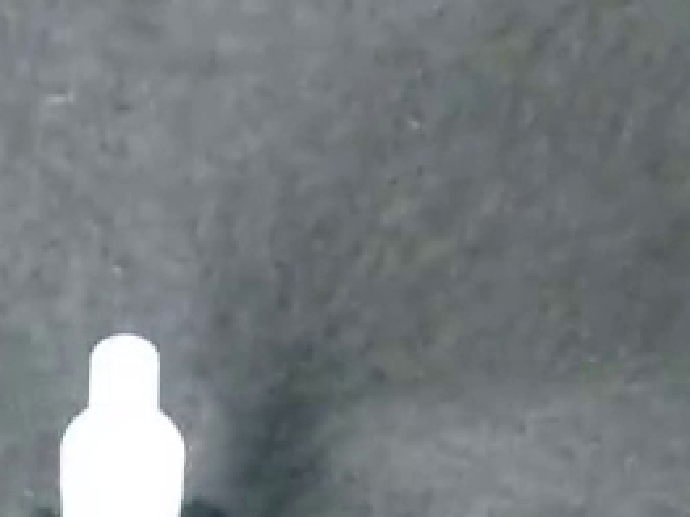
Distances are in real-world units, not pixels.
distance from the spot at pixel x=221, y=515 to the spot at pixel x=137, y=216 - 1.4 inches
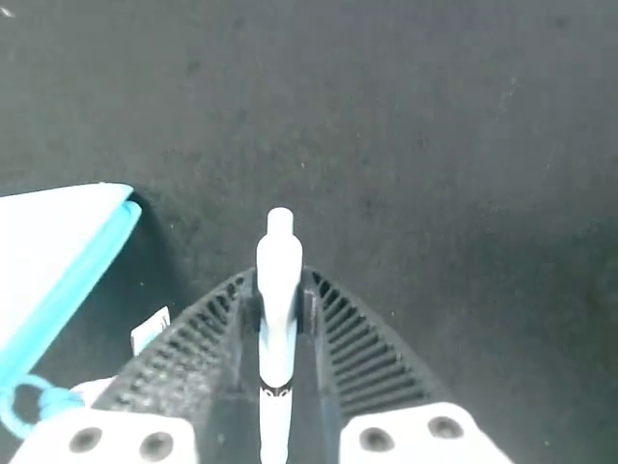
distance from the spot at pixel x=547, y=47 to the pen at x=277, y=280 - 11.0 inches
